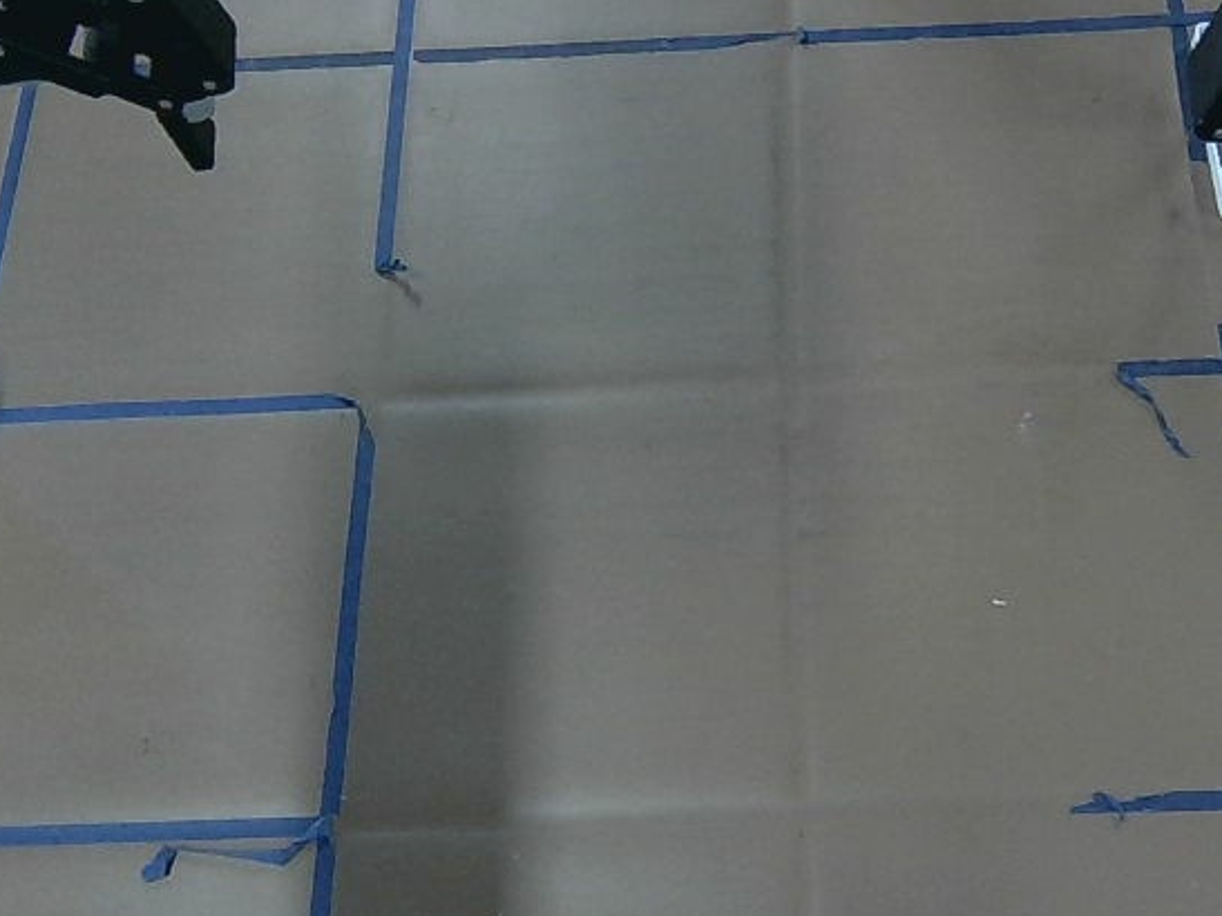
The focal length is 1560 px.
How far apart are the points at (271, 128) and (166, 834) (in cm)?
43.3
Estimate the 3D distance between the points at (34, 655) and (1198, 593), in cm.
62.5
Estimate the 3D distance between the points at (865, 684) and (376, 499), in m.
0.290
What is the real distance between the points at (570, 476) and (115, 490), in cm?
26.0
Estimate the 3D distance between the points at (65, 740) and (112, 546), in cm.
10.8
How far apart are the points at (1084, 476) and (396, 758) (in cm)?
39.5
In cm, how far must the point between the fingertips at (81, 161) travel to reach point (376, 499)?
32.2
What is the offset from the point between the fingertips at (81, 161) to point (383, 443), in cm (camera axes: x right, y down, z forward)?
4.0, 11.2, 30.0
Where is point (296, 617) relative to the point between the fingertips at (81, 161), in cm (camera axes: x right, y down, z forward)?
0.3, 20.5, 26.0
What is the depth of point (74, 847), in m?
0.799
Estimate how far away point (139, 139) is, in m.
0.984
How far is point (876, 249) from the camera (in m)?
0.914
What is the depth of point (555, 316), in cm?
91.3
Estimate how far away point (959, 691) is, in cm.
80.6
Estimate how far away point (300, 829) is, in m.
0.796
